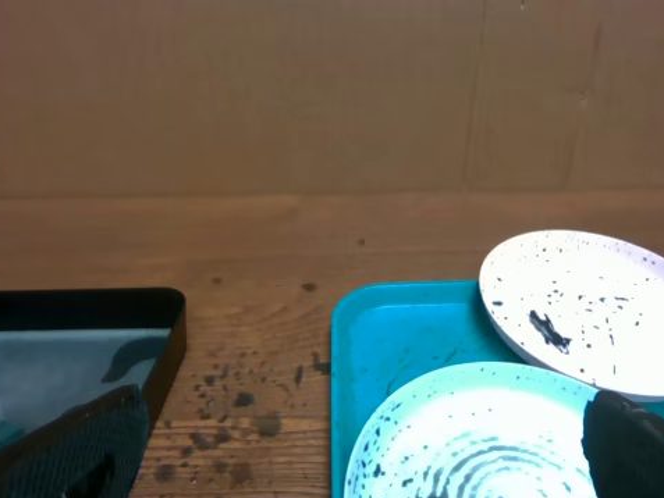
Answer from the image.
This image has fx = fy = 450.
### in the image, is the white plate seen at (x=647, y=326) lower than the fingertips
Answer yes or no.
No.

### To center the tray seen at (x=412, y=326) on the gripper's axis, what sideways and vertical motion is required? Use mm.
Right 38 mm; down 145 mm.

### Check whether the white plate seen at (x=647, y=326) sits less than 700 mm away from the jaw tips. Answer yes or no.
Yes.

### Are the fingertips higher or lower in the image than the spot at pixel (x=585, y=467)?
Higher.

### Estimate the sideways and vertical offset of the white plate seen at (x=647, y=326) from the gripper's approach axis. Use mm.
Right 222 mm; down 136 mm.

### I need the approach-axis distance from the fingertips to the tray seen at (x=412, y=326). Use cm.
23.4 cm.

